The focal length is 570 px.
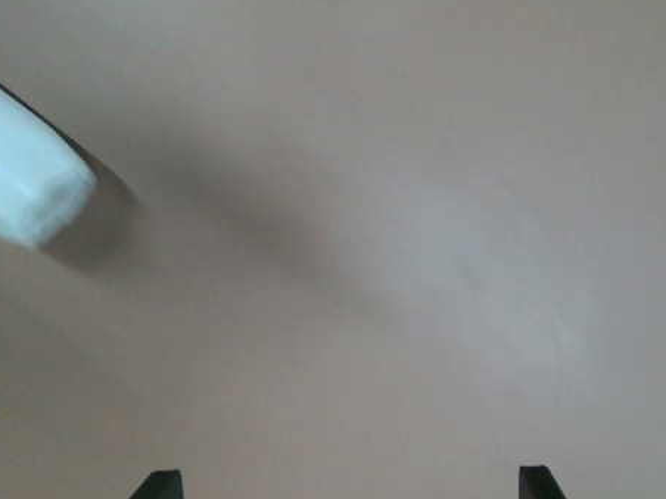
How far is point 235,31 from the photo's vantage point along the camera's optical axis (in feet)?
1.315

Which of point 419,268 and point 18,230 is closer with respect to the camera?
point 18,230

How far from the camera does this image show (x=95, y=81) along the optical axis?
0.406 metres

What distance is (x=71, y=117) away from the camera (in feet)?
1.341

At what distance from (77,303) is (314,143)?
203mm

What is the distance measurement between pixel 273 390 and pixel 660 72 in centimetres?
36.7

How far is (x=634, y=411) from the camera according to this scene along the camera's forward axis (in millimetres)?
419

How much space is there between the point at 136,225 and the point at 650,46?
0.389 metres

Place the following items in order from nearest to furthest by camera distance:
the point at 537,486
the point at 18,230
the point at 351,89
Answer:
the point at 537,486, the point at 18,230, the point at 351,89

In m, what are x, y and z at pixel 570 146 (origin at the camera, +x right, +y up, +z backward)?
(0.173, 0.075, -0.402)

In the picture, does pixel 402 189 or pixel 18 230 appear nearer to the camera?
pixel 18 230

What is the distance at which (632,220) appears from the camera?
1.330 ft

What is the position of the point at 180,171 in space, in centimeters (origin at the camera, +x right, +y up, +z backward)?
(-10.5, 5.4, -41.1)

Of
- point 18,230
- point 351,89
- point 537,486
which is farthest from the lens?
point 351,89

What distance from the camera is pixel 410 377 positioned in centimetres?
42.0

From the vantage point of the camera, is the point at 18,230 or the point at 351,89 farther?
the point at 351,89

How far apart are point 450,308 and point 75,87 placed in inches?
11.88

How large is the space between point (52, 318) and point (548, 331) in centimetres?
36.1

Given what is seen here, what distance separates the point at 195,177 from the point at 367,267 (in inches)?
5.36

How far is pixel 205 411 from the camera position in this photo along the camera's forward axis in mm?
426

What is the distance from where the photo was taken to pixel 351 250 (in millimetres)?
413

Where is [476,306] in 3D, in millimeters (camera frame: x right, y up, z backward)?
(107, -43, -414)

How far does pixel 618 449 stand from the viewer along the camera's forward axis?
1.384 ft
